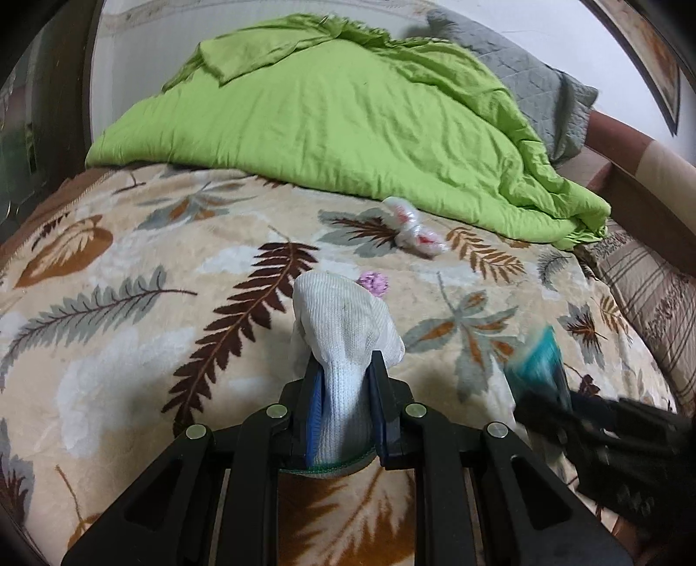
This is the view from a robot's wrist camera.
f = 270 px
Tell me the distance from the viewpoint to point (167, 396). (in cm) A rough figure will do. 13 cm.
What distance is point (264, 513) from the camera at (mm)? 41 mm.
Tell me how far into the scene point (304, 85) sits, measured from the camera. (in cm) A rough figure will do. 38 cm.
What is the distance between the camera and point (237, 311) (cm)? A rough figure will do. 20 cm.
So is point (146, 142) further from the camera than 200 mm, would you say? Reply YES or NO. YES.
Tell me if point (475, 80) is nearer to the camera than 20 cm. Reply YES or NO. NO.
